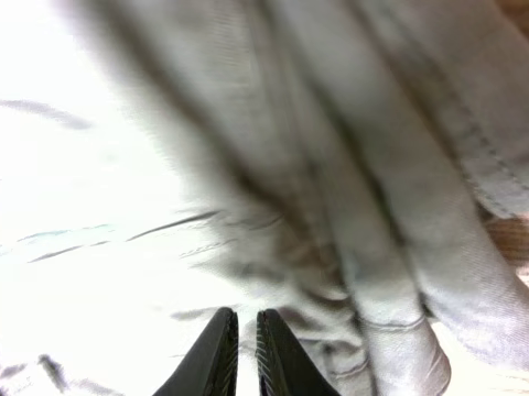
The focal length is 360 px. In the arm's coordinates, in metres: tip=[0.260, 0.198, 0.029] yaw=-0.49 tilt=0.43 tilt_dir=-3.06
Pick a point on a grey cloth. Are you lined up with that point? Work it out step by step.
Grey cloth: at (240, 154)
Spot straight below the gripper: (282, 242)
Error right in the image ≈ -0.016 m
Error up in the image ≈ 0.028 m
Image right, in the arm's axes = (cos(yaw), sin(yaw)) = (cos(-0.49), sin(-0.49)) = (0.882, -0.471)
Image up, in the arm's axes = (-sin(yaw), cos(yaw)) = (0.471, 0.882)
Move = error right × image right + error up × image up = -0.016 × (0.882, -0.471) + 0.028 × (0.471, 0.882) = (-0.001, 0.032) m
New position = tip + move = (0.260, 0.198) + (-0.001, 0.032) = (0.259, 0.230) m
Length of the move = √((-0.001)² + 0.032²) = 0.032 m
Lined up (within 0.02 m)? 0.032 ≥ 0.02, so no
